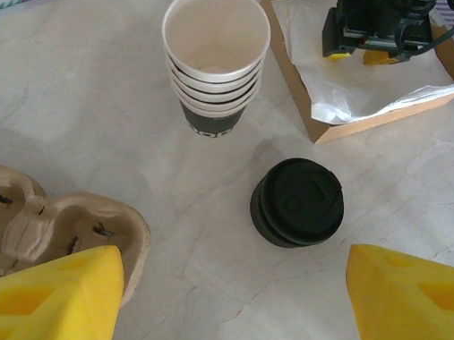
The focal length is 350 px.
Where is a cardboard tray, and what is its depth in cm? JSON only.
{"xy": [286, 62], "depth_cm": 45.2}
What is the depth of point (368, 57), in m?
0.45
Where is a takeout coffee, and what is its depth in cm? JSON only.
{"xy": [298, 202], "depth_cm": 34.5}
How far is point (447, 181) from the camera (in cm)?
44.3
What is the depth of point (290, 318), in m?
0.37
